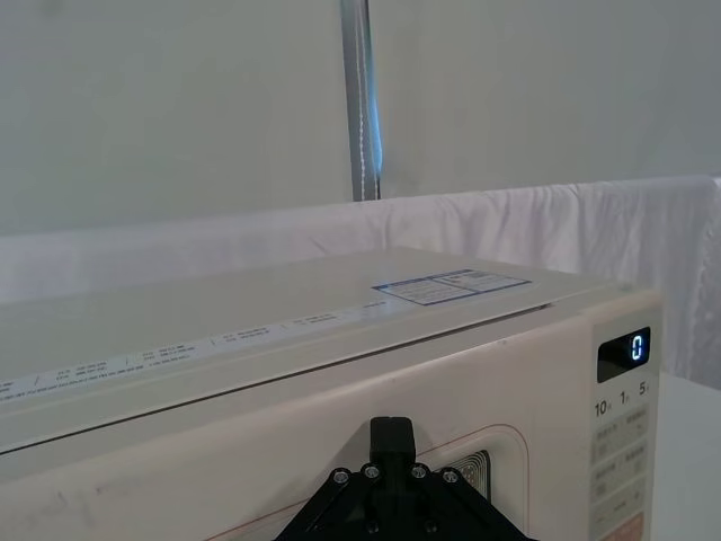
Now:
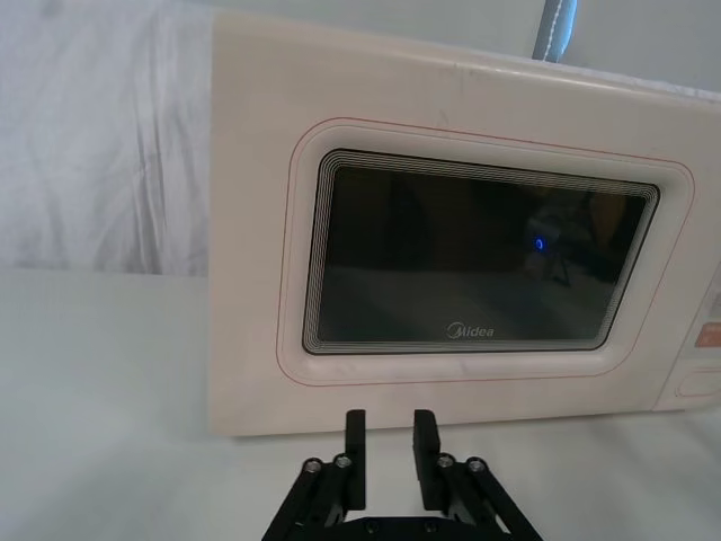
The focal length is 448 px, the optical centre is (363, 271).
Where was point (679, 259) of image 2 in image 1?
[539, 507]
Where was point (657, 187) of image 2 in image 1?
[484, 451]
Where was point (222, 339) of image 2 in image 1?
out of view
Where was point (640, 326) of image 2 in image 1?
out of view
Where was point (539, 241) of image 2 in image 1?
out of view
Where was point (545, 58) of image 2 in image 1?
[364, 178]
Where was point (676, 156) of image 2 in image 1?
[486, 417]
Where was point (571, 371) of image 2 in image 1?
out of view
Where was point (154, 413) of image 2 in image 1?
out of view
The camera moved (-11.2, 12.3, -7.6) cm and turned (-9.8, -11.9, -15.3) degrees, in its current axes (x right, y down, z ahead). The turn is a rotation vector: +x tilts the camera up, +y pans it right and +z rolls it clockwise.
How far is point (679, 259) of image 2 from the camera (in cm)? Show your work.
Match in image 1: (539, 507)
Lens distortion: small
Without the rotation = (539, 507) rotated by (9.8, 11.9, 15.3) degrees = (573, 483)
Parallax in y = 483 - 259 = 224 px
Pixels from centre = 483 - 271 = 212 px
Depth = (focal length * move down - pixels from centre * move ahead) / parallax = (448 * 12.3 - 212 * (-7.6)) / 224 = (5510.4 - (-1611.2)) / 224 = 7121.6 / 224 = 31.8 cm
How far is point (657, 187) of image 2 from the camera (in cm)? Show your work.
Match in image 1: (484, 451)
Lens distortion: small
Without the rotation = (484, 451) rotated by (9.8, 11.9, 15.3) degrees = (535, 414)
Parallax in y = 414 - 187 = 227 px
Pixels from centre = 414 - 271 = 143 px
Depth = (focal length * move down - pixels from centre * move ahead) / parallax = (448 * 12.3 - 143 * (-7.6)) / 227 = (5510.4 - (-1086.8)) / 227 = 6597.2 / 227 = 29.1 cm
